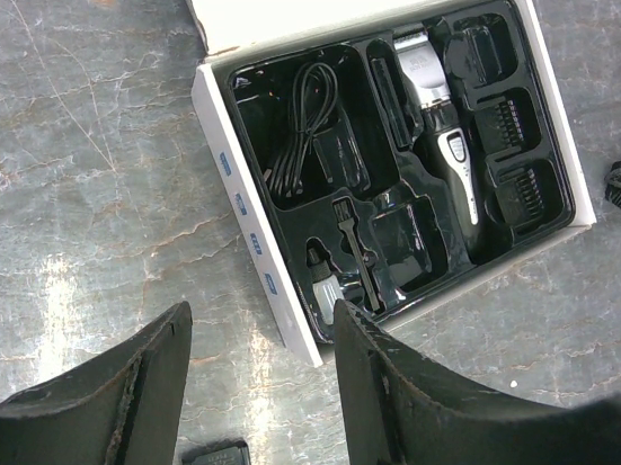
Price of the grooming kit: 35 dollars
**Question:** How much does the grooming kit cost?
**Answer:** 35 dollars

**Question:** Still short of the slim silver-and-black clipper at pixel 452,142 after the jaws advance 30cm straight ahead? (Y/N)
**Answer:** N

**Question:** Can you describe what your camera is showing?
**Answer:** An open box holding a hair clipper, a coiled cable, a brush and other accessories in a moulded tray sits on a grey marbled surface, with two dark gripper fingers at the bottom edge.

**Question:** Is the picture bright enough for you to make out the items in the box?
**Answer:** Yes, it's well lit.

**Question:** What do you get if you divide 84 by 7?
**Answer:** Dividing 84 by 7 gives 12.

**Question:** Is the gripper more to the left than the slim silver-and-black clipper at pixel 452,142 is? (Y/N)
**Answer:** Y

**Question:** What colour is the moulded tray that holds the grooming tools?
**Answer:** The moulded tray is black.

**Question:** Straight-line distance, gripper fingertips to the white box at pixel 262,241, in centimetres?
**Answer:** 14.3cm

